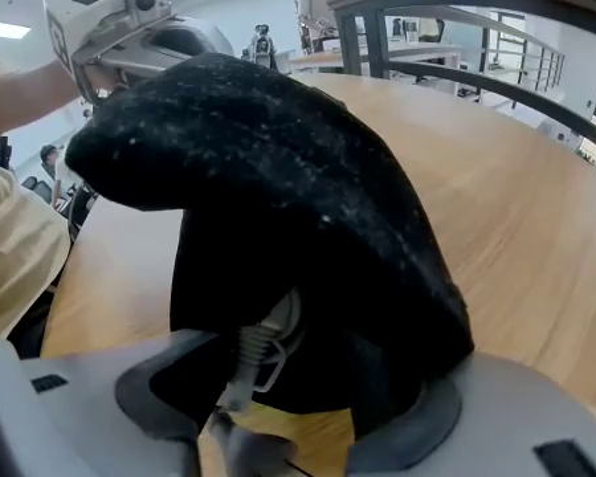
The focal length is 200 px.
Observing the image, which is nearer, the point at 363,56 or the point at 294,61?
the point at 363,56

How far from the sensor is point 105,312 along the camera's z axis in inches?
6.06

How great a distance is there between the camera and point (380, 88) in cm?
36.1

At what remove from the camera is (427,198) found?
0.16 m

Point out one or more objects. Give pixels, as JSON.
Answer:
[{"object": "grey coiled cord", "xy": [249, 351]}, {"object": "two-pin plug", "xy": [257, 469]}]

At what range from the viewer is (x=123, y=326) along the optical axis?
0.460 feet

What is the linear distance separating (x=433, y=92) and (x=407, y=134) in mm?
227

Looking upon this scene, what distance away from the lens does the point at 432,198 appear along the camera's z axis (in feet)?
0.51

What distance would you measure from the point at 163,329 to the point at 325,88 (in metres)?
0.58

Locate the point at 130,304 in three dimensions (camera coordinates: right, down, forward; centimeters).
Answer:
(-16.3, 6.7, 15.5)

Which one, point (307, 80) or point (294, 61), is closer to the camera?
point (307, 80)

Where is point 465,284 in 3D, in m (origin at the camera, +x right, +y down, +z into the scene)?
(0.108, 0.030, 0.109)

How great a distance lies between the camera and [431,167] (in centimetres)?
17.9

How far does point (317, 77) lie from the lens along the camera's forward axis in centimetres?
54.5

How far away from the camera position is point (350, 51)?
1.855 feet

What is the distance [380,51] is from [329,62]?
2.505 feet

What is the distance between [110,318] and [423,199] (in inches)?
12.56

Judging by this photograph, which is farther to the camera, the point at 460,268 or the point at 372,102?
the point at 372,102
